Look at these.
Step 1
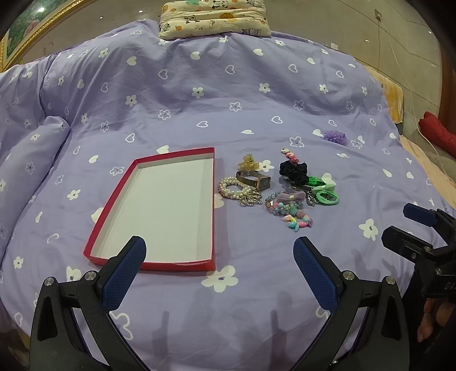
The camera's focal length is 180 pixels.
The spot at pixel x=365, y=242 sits 18.5 centimeters from the camera.
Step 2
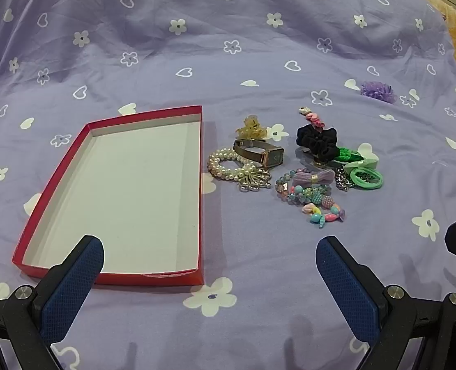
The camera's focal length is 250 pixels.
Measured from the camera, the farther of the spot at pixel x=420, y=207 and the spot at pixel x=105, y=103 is the spot at pixel x=105, y=103.
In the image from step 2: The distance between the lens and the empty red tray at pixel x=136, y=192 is 30.0 centimeters.
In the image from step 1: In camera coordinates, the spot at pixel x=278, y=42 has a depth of 50.7 centimeters.
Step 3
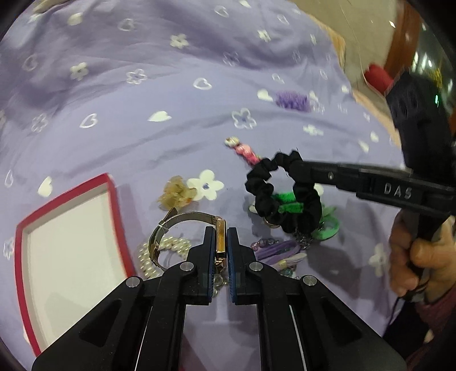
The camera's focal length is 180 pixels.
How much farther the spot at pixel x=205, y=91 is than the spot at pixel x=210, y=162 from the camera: 9.5 centimeters.
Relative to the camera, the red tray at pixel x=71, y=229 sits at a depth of 16.3 centimeters.
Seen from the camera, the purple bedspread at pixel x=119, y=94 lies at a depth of 27.4 centimeters.
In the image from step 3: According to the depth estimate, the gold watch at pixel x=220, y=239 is 11.2 centimeters from the camera.
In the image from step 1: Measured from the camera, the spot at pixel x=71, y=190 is 35.3 centimeters away.
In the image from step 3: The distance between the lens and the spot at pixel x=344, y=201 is 20.6 centimeters.
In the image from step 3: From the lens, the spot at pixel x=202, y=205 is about 19.6 centimeters away.
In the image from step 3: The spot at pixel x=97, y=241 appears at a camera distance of 16.0 centimeters.
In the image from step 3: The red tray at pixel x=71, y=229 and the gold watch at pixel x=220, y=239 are 20.0 centimeters apart.
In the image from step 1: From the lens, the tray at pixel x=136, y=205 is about 31.7 centimeters away.
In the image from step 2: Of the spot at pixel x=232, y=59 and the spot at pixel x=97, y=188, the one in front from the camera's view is the spot at pixel x=97, y=188.
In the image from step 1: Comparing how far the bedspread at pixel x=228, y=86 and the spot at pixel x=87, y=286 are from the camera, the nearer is the spot at pixel x=87, y=286.
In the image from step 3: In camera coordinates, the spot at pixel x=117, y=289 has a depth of 5.8 centimeters.
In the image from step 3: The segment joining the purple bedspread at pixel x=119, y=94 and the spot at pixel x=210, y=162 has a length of 24.6 centimeters.
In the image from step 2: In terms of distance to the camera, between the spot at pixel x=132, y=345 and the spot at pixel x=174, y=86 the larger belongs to the spot at pixel x=174, y=86.
